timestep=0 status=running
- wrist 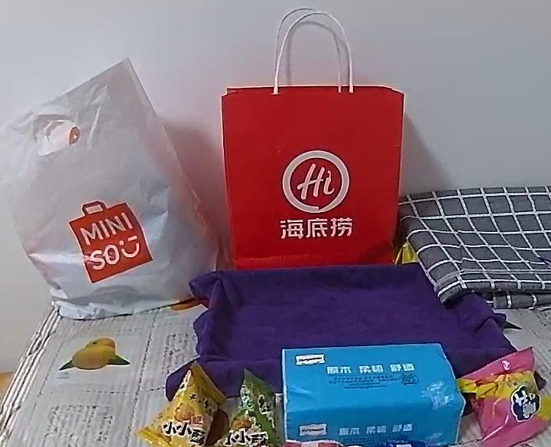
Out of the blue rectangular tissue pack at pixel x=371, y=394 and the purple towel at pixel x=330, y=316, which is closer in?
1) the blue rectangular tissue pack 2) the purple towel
1)
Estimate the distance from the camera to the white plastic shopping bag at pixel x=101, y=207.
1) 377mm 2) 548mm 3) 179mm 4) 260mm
2)
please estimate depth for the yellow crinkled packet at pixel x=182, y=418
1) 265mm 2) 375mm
2)
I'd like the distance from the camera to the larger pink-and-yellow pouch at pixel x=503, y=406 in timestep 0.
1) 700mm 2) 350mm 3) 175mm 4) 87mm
2)
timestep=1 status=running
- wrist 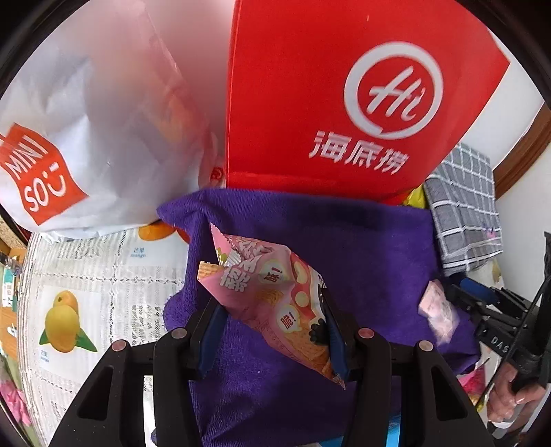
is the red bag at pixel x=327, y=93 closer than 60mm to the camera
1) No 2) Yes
1)
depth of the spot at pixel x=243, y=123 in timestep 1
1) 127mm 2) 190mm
1)
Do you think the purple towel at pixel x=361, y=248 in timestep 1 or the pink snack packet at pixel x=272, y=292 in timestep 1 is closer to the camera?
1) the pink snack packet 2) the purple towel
1)
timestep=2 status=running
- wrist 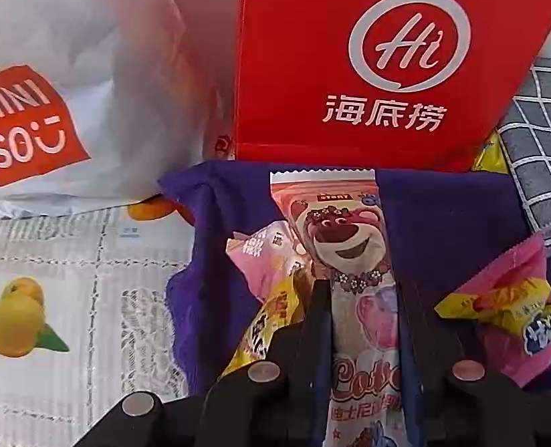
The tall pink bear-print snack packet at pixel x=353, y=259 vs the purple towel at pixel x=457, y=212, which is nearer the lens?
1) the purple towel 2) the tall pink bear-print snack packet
2)
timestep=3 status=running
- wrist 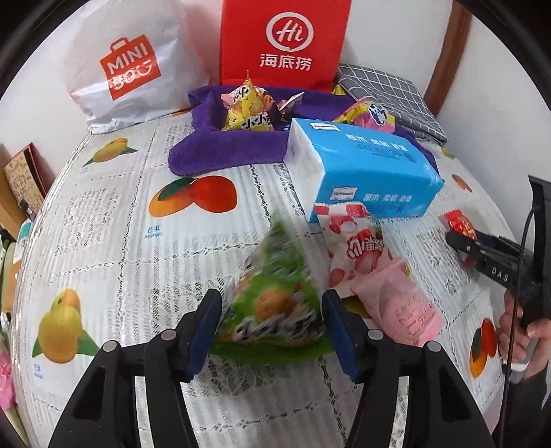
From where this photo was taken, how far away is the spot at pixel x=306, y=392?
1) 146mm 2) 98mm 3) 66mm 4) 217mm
2)
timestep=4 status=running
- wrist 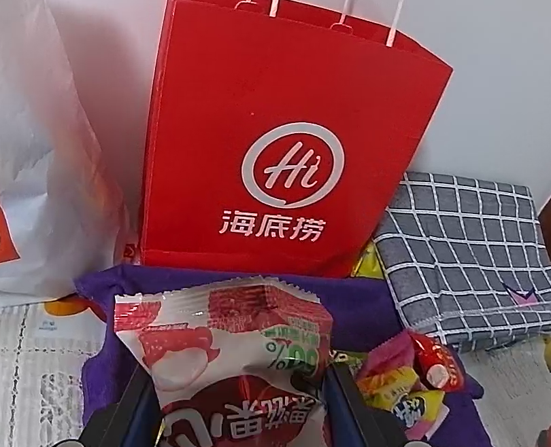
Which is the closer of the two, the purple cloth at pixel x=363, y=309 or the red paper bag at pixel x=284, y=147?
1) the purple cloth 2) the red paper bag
2)
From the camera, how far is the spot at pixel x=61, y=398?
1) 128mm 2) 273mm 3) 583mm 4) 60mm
2)
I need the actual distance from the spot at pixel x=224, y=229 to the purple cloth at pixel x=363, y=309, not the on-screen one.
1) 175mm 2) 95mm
1)
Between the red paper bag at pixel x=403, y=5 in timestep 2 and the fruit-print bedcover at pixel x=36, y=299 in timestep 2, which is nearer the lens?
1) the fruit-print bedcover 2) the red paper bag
2)
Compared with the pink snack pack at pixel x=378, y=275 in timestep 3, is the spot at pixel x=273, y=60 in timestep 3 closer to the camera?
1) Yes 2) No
2)
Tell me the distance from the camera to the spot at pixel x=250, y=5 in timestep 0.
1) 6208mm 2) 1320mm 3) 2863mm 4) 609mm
4)
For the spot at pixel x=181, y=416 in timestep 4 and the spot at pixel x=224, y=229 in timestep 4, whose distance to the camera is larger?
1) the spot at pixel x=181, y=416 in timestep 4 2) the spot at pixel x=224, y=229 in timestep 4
2)
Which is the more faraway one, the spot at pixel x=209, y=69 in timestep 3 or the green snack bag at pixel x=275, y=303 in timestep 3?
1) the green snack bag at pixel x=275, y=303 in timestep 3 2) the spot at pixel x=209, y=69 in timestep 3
2)
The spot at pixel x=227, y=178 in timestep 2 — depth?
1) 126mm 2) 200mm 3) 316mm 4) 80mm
3)
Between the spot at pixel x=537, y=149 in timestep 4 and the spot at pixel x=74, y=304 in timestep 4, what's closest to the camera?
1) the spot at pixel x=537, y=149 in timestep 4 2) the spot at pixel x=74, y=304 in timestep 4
2)
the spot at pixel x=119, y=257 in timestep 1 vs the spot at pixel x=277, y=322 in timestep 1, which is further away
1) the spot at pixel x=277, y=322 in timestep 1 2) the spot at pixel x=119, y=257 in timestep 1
2)
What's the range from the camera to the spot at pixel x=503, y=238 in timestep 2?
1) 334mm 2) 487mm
1)
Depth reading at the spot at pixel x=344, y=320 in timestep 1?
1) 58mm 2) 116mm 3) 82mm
3)
